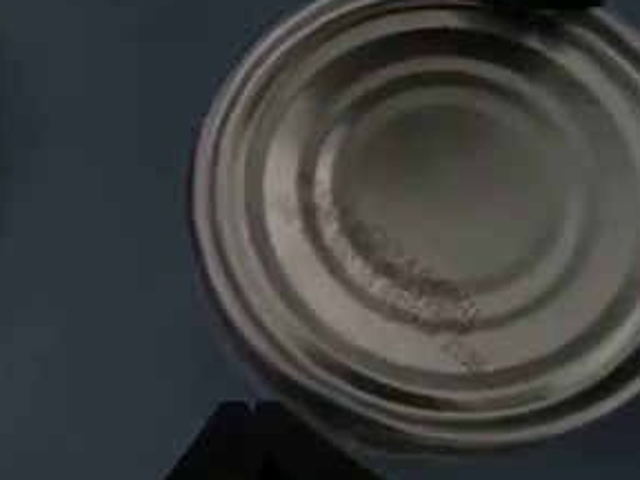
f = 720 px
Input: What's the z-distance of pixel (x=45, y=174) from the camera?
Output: 14.9 cm
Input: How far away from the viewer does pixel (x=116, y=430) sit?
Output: 13.4 cm
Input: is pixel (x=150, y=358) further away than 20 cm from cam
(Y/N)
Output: N
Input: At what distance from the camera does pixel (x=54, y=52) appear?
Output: 15.9 cm
